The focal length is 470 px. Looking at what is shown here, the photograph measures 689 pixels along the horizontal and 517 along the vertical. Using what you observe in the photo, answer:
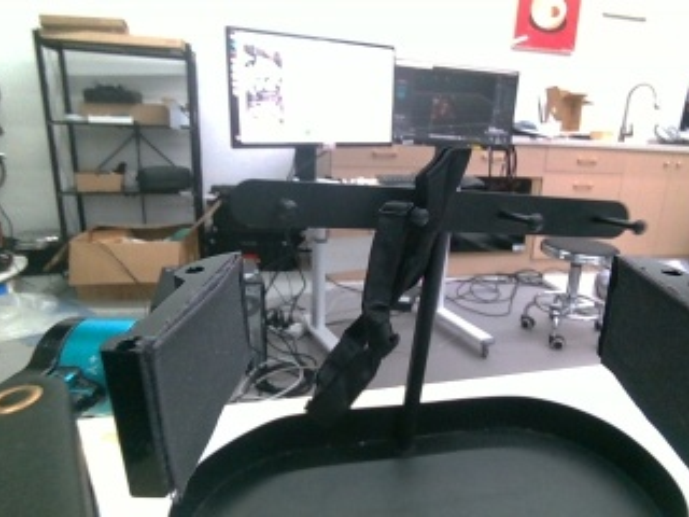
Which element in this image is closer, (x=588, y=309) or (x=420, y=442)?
(x=420, y=442)

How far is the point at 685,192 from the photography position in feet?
9.742

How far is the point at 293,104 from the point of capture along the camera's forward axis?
156.4cm

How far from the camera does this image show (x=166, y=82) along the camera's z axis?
2.791m

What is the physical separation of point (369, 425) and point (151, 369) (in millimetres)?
297

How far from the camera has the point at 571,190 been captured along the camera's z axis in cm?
276.8

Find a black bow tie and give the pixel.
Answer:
(397, 268)

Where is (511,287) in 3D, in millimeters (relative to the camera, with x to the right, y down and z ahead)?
(972, 169, 2651)

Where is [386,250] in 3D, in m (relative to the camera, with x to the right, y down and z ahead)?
(0.022, -0.004, 0.243)

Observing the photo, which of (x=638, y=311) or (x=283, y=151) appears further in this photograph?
(x=283, y=151)

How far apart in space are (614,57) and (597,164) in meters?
0.978

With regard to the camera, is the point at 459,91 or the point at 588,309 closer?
the point at 459,91

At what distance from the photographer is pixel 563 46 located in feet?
10.048

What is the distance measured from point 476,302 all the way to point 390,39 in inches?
66.28

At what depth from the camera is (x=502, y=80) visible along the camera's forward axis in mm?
1799

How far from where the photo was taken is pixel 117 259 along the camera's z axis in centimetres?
226.0

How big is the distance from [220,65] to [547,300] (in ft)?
7.281

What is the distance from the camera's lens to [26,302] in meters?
2.223
